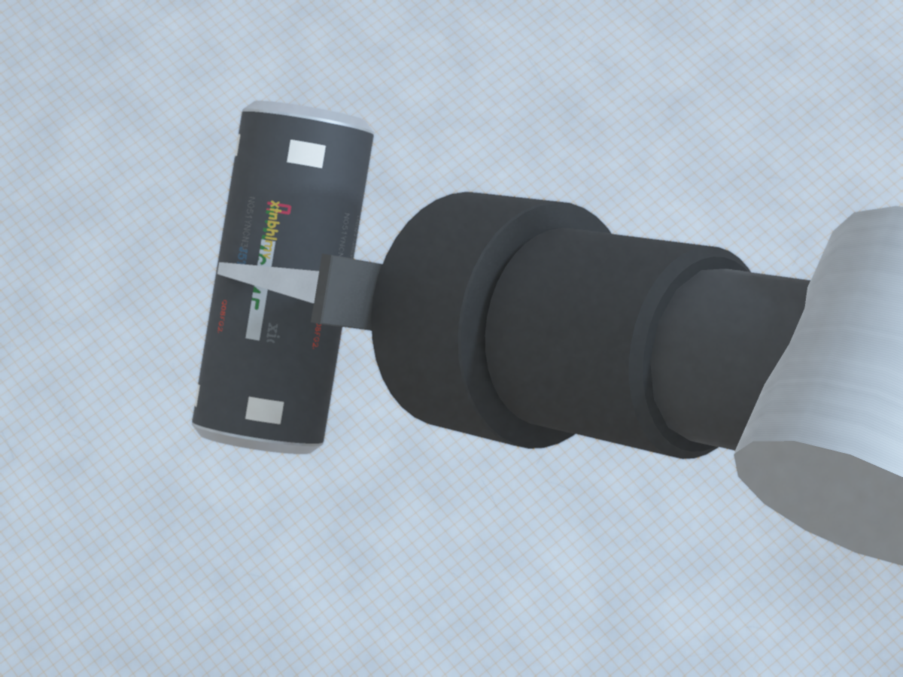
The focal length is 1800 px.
The point at column 227, row 435 or the point at column 721, row 588: which one is farther away from the camera?
The point at column 721, row 588.

Tell which is farther away: the point at column 268, row 350 or the point at column 189, row 408.
The point at column 189, row 408.

I want to know how far the point at column 399, row 354 is from the can at column 286, row 227. (in mm)
107 millimetres.

Which is the far one, the point at column 214, row 342 or the point at column 399, row 354?
The point at column 214, row 342.

In the actual world, the point at column 268, row 350 is how far from the point at column 214, row 342 (mm)?
24 millimetres.

Checking: how far is the point at column 227, row 435 from the point at column 302, row 420 (mm)?
30 millimetres.

